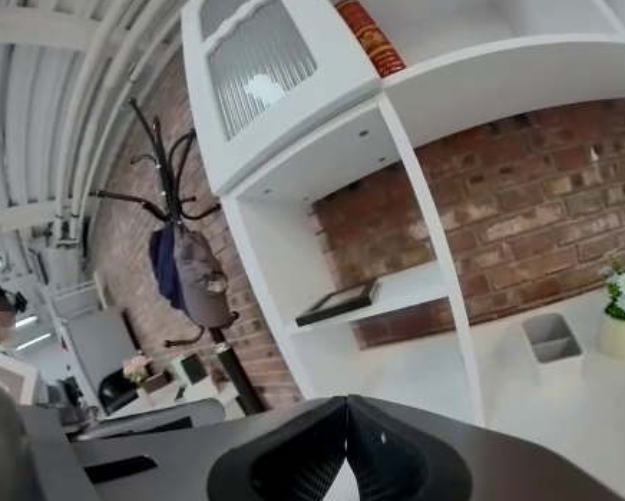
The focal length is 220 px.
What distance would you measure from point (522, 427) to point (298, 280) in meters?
0.463

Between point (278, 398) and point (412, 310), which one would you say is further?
point (278, 398)

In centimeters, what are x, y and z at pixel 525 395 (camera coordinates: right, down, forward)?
(35.4, 22.9, 20.3)

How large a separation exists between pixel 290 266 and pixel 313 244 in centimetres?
12.2

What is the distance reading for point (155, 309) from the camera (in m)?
1.288

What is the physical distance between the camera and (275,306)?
345 millimetres

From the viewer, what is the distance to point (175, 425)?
0.097 meters

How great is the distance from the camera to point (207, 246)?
574 millimetres

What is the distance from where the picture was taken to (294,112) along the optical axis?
27.0 cm

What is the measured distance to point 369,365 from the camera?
19.80 inches

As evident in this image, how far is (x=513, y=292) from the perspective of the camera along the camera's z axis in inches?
15.14

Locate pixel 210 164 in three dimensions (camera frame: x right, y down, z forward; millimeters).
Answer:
(-174, -148, 359)

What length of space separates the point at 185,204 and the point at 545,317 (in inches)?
50.07

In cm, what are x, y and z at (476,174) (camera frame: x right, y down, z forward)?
(36.9, -19.4, 41.8)

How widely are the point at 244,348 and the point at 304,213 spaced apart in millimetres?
667

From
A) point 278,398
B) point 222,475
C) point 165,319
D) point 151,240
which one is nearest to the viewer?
point 222,475

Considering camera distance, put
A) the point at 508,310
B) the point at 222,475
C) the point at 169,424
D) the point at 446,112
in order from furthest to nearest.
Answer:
the point at 508,310, the point at 446,112, the point at 169,424, the point at 222,475

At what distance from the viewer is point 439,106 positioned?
28.1 centimetres

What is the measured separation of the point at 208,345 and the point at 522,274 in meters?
1.298

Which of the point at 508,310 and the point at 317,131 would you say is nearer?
the point at 317,131

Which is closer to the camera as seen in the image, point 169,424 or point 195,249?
point 169,424

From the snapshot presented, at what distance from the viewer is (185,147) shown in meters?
0.519

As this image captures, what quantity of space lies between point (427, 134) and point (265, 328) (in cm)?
77.5
